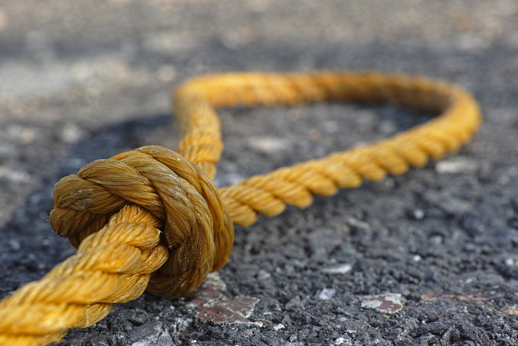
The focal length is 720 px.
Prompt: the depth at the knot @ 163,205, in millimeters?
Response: 231 millimeters

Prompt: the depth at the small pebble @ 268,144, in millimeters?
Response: 366 millimeters

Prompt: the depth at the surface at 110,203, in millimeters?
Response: 231 millimeters

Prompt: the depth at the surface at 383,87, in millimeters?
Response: 414 millimeters

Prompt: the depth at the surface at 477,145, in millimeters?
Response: 359 millimeters

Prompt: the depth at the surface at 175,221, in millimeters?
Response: 231 millimeters

